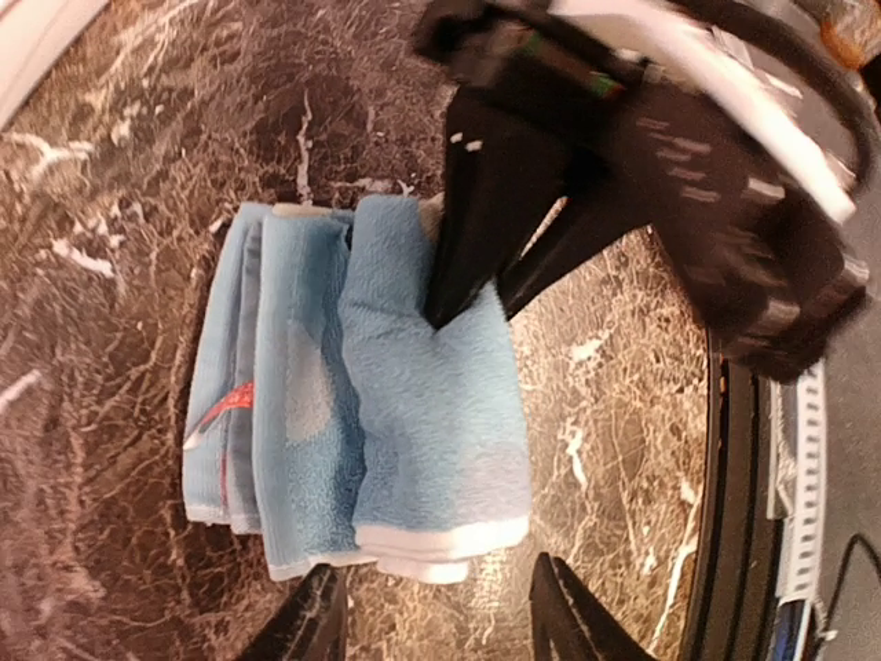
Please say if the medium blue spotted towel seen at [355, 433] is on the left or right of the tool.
left
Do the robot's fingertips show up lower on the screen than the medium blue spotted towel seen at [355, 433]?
yes
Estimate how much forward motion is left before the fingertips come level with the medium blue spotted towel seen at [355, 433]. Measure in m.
about 0.068 m
